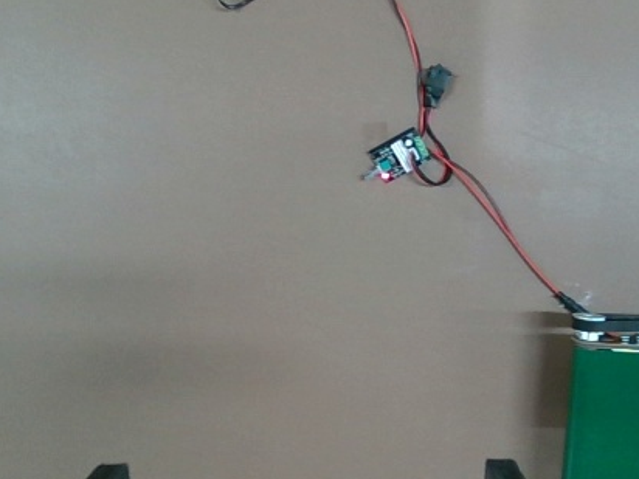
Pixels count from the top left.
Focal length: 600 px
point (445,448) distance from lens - 23.4 inches
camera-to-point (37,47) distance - 22.8 inches
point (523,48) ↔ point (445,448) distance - 15.7 inches
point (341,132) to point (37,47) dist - 11.7 inches
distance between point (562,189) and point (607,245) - 2.8 inches
